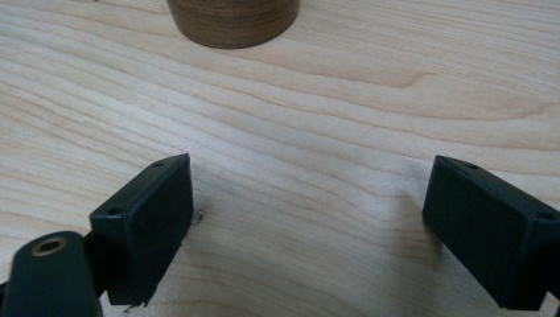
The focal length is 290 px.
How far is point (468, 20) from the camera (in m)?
0.147
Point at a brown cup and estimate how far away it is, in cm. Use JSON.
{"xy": [222, 23], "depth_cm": 12.6}
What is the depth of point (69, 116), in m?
0.122
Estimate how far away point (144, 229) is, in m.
0.063
